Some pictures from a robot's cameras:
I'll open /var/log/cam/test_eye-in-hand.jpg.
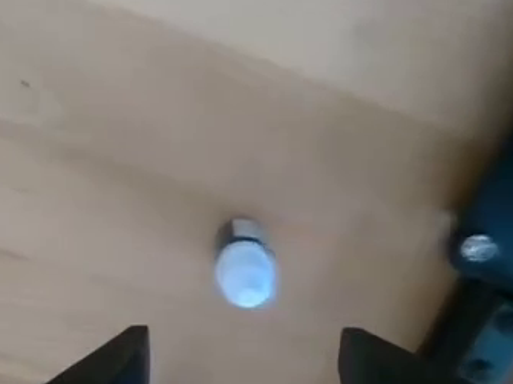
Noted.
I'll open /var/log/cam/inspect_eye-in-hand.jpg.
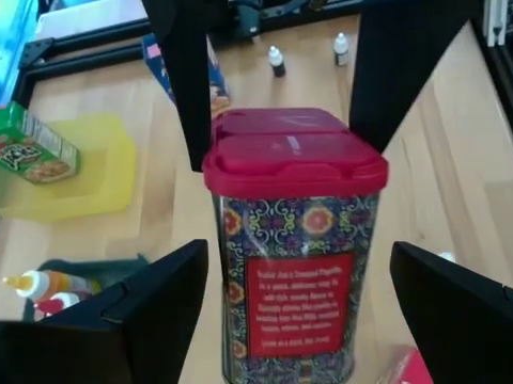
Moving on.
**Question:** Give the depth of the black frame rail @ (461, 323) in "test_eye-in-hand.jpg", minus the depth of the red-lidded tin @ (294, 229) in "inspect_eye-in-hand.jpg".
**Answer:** 10.1 cm

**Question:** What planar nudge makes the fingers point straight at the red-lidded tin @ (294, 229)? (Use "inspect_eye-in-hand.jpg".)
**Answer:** 0.3 cm to the left, 1.8 cm up

